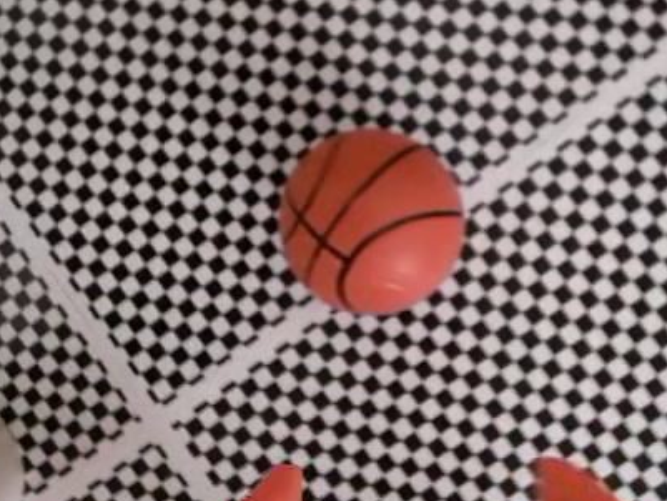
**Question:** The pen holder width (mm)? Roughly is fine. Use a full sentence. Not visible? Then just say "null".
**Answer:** null

**Question:** How far does the camera sit from the basketball (mm)? Roughly is fine. Use a full sentence. Not visible? Then just say "null".
**Answer:** The depth at the basketball is 170mm.

